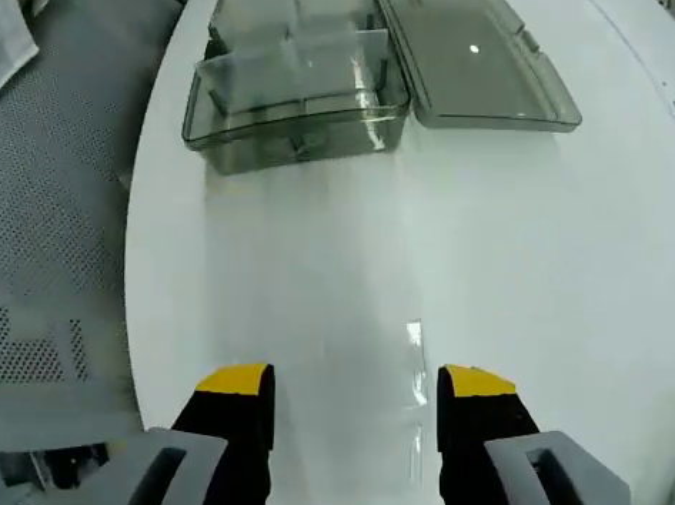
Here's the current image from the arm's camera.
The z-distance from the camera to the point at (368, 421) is 14.2cm.
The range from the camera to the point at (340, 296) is 15.6cm.
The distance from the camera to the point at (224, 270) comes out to 16.5cm.
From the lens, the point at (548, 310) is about 14.3cm away.
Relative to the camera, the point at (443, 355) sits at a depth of 14.5cm.
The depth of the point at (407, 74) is 13.3cm.
